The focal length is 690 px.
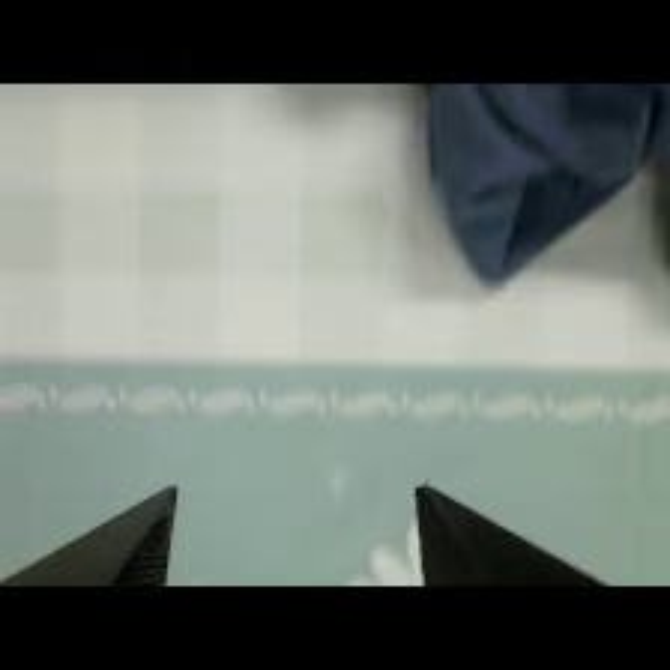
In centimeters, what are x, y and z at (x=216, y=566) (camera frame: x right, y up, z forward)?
(-3.8, -9.8, 35.0)

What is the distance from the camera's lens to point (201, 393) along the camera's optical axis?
0.349m

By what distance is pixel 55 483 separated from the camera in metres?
0.352

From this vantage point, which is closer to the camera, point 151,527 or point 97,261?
point 151,527

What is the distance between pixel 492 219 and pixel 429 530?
0.194 metres

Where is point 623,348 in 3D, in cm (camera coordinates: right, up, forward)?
(16.6, 1.3, 34.3)

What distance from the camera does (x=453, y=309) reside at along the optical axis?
344 millimetres

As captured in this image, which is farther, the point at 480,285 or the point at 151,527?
the point at 480,285

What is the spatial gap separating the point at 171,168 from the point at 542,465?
0.238 metres

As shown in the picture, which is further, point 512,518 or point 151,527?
point 512,518

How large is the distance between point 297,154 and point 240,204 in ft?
0.124

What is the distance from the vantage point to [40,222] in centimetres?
34.6

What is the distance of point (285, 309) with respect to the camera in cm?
34.6

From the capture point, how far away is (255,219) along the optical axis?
1.126ft

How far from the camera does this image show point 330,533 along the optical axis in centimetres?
34.8

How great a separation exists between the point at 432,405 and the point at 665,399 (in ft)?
0.381

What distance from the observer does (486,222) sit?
32.8 centimetres

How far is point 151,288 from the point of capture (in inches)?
13.66

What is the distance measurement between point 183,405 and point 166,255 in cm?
7.6

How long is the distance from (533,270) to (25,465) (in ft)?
0.904

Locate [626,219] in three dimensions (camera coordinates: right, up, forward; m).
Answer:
(0.166, 0.077, 0.341)
